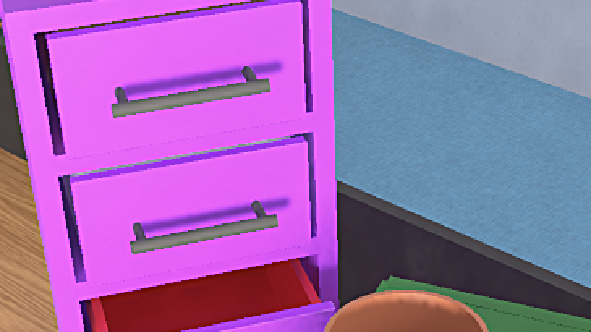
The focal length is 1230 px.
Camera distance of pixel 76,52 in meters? 0.911 m
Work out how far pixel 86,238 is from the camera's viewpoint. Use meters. 0.988 m
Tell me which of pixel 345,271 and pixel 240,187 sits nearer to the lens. pixel 240,187
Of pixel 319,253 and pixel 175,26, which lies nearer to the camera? pixel 175,26
